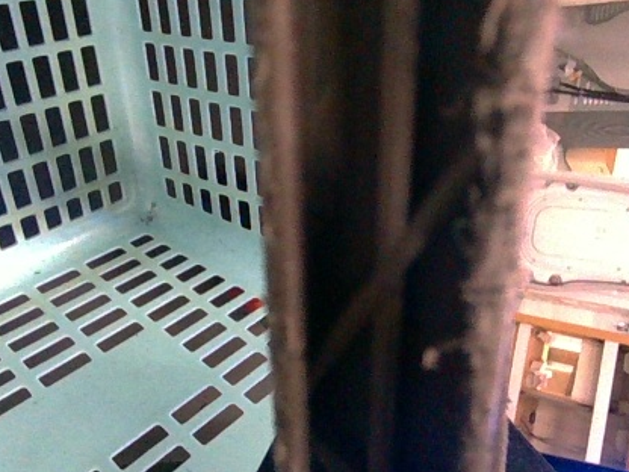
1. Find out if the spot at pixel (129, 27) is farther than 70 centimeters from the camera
no
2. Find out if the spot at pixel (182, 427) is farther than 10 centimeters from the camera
yes
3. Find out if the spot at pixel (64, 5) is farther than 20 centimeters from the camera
yes
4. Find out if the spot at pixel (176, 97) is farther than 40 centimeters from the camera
no
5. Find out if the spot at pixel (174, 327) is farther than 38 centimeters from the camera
no
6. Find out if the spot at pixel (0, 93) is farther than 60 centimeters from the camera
no
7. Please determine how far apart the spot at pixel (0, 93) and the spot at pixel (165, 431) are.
Looks like 18.2 centimeters.
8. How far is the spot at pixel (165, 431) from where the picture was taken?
I'd estimate 25.0 centimeters.
